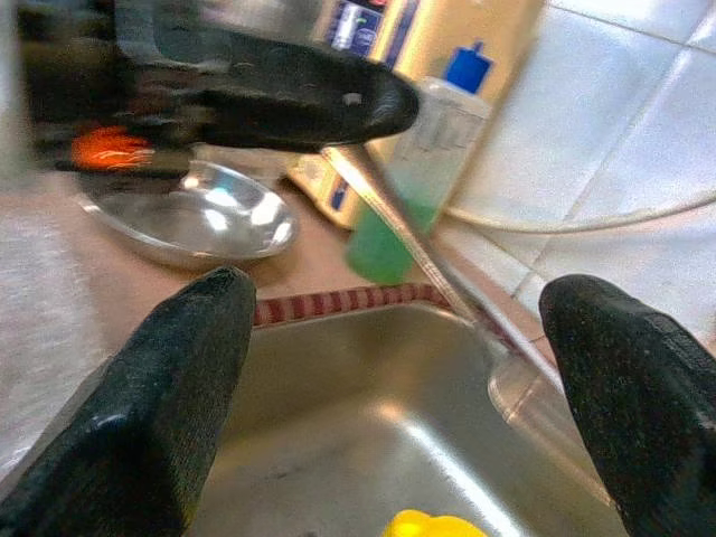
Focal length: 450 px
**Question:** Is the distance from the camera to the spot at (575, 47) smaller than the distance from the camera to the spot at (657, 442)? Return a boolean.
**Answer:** False

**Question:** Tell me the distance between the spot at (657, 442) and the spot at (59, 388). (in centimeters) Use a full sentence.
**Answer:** The straight-line distance between the spot at (657, 442) and the spot at (59, 388) is 19.8 centimetres.

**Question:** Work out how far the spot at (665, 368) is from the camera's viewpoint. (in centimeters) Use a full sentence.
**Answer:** The estimated depth of the spot at (665, 368) from the camera is 6.4 centimetres.

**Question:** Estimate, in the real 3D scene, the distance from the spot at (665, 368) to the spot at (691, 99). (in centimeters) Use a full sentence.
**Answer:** Between the spot at (665, 368) and the spot at (691, 99), the distance is 41.3 centimetres.

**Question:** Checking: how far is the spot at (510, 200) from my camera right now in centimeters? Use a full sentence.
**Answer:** Relative to the camera, the spot at (510, 200) sits at a depth of 47.6 centimetres.

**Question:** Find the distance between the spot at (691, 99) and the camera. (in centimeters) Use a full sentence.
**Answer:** The camera sees the spot at (691, 99) at a depth of 36.9 centimetres.

